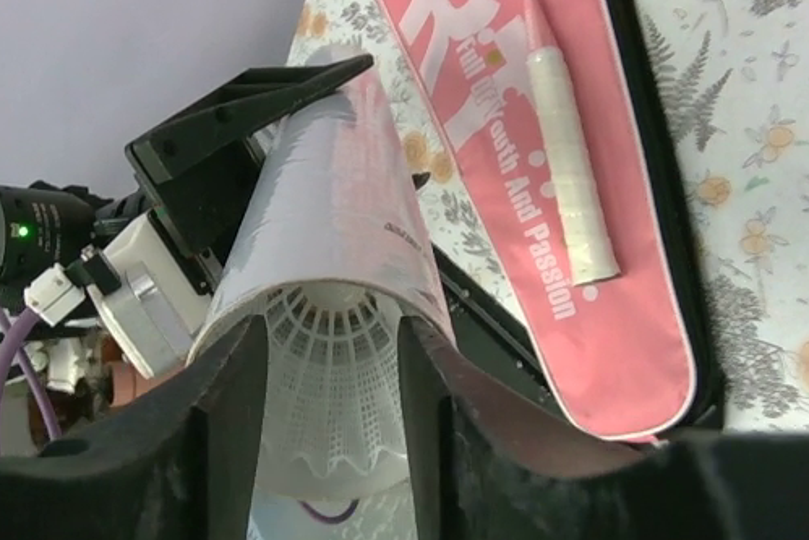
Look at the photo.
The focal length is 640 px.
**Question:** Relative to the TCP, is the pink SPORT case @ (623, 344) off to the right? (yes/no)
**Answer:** yes

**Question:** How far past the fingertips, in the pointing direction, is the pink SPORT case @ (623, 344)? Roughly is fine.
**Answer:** 133 mm more.

